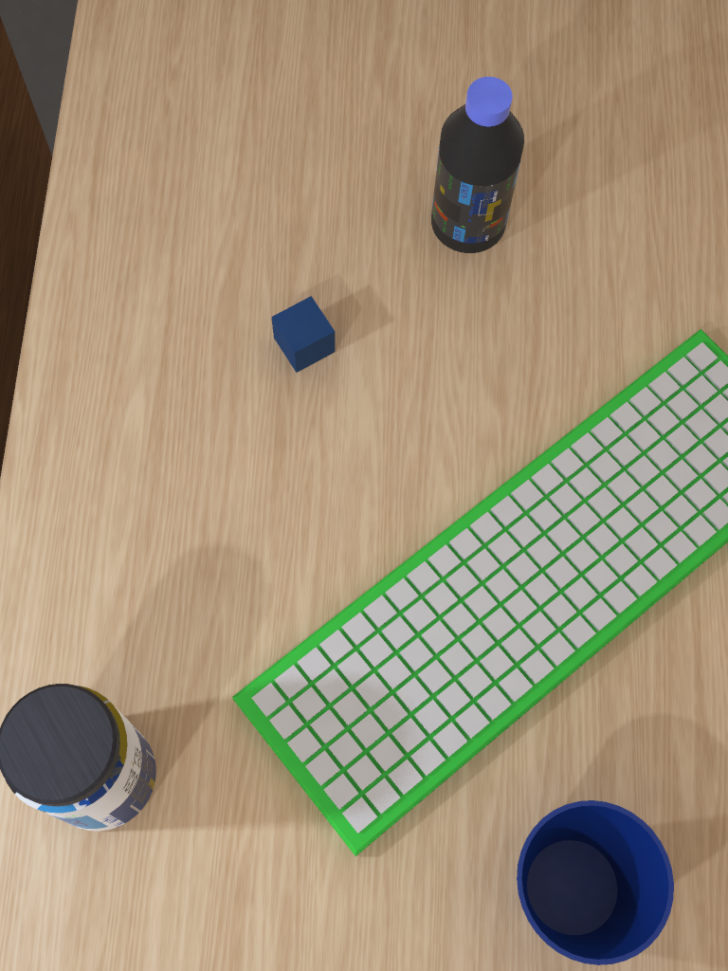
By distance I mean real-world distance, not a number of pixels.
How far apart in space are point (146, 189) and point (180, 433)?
0.686 ft

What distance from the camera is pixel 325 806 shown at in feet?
2.650

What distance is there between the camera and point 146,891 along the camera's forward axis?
0.802m

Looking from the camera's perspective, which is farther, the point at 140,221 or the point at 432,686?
the point at 140,221

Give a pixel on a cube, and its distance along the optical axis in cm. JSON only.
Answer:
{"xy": [303, 334], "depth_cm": 90.2}

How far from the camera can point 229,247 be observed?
0.964m

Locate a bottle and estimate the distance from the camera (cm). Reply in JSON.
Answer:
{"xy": [477, 169], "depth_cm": 86.4}

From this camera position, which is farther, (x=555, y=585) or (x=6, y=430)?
(x=6, y=430)

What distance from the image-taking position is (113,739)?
69.5 centimetres

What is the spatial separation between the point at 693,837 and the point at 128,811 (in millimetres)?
363

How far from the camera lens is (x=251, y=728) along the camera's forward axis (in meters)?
0.838

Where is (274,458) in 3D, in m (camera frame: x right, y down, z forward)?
(-0.064, -0.019, 0.905)

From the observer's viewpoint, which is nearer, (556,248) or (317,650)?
(317,650)

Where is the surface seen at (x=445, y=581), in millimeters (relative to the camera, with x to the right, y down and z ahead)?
(56, 66, 860)

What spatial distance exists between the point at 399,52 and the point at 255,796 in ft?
1.975

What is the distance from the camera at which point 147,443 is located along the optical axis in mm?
907

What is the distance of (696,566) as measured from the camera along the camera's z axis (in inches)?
34.16

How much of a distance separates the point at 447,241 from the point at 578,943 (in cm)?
50.8

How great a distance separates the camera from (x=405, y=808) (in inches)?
31.81
